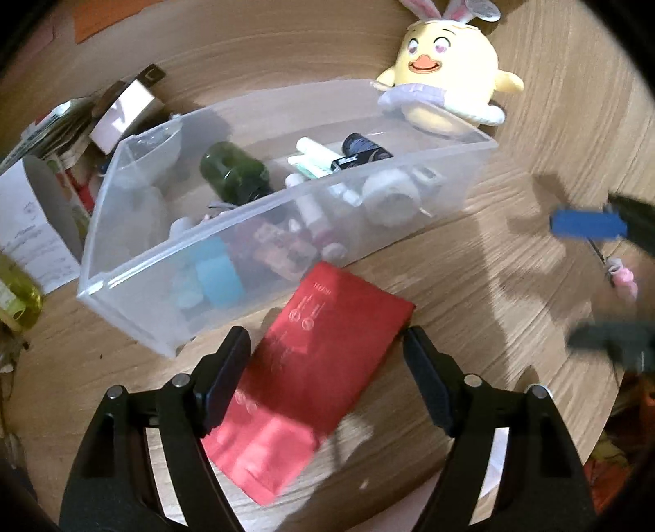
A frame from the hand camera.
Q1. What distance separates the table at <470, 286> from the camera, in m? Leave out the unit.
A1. 0.154

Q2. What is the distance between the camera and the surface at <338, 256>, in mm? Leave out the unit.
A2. 148

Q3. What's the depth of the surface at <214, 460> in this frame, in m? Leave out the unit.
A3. 0.084

